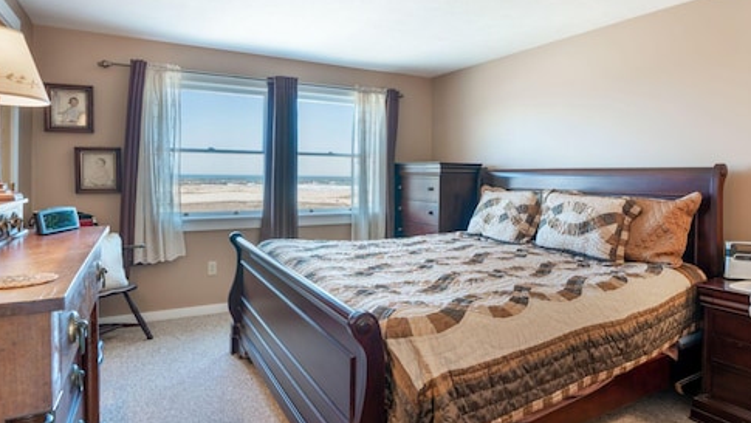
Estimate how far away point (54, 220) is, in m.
1.669
